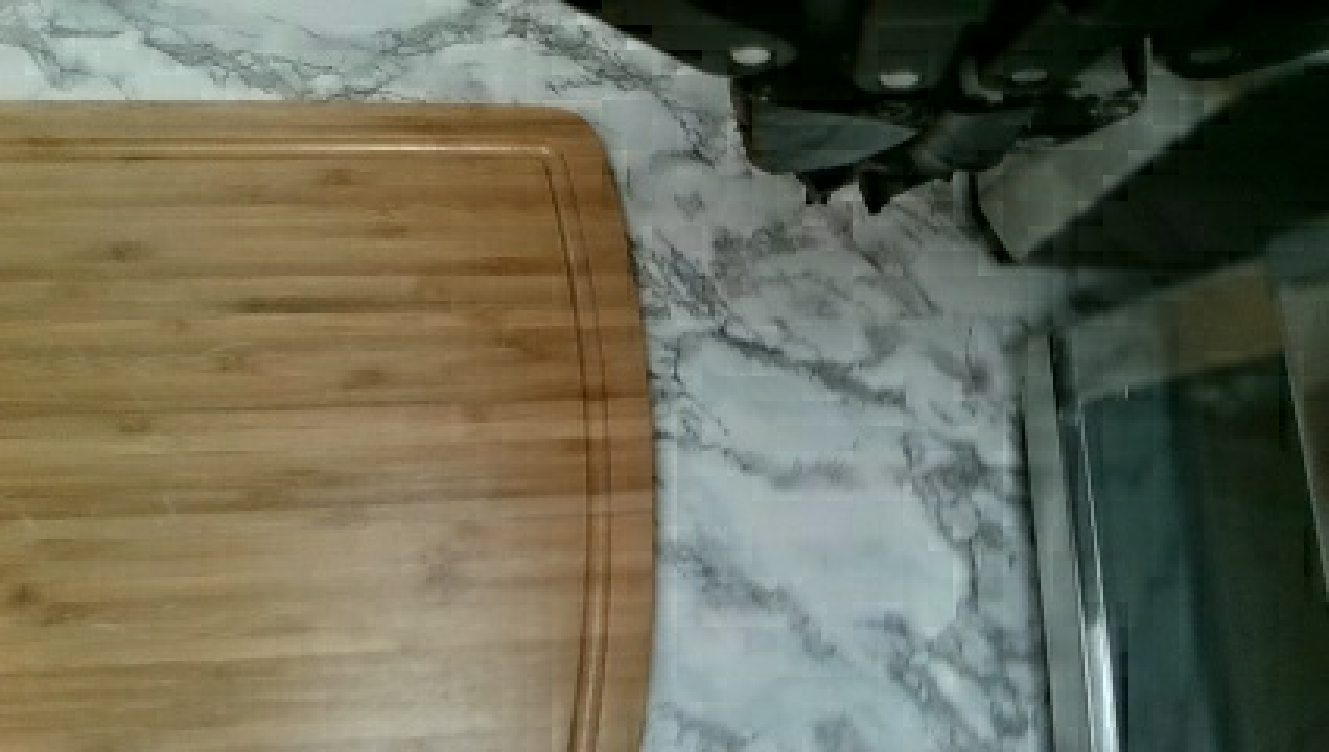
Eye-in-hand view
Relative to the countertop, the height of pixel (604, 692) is 0.017 meters.
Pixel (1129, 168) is 0.109 meters above the countertop.
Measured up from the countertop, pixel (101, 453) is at 0.019 meters.
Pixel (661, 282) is 0.000 meters above the countertop.
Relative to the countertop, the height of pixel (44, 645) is 0.018 meters.
